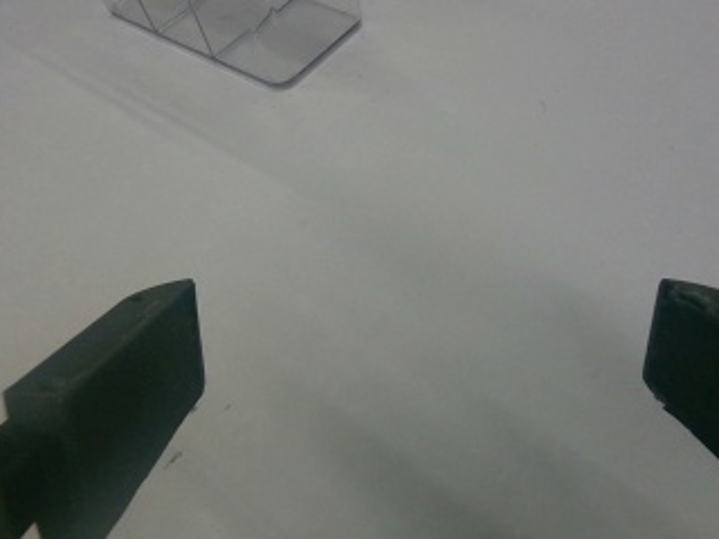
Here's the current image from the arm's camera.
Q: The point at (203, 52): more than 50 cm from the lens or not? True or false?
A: False.
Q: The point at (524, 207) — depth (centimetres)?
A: The point at (524, 207) sits about 16.7 cm away.
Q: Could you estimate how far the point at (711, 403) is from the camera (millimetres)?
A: I'd estimate 76 mm.
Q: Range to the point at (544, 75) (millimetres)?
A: It's roughly 200 mm from the lens.
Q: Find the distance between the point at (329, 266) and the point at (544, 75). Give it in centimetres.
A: Approximately 12.4 cm.
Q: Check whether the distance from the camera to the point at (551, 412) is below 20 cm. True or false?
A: True.
